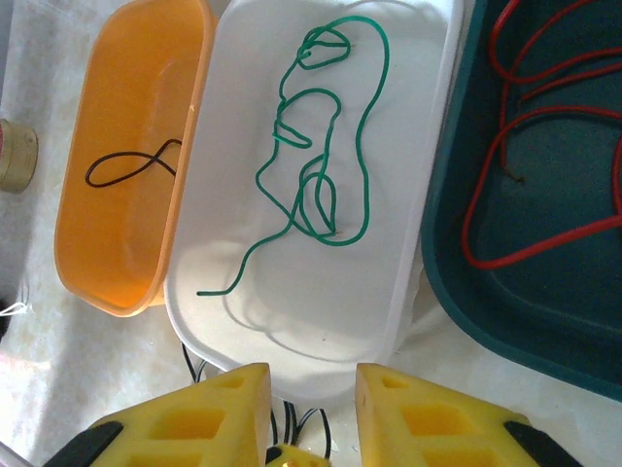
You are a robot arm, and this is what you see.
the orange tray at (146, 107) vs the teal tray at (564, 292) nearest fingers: The teal tray
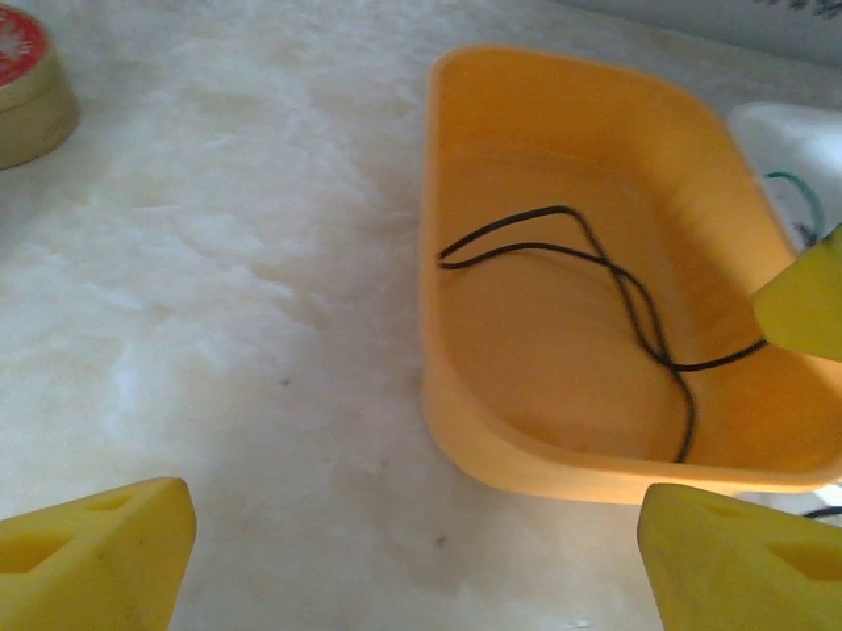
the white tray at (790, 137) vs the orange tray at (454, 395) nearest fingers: The orange tray
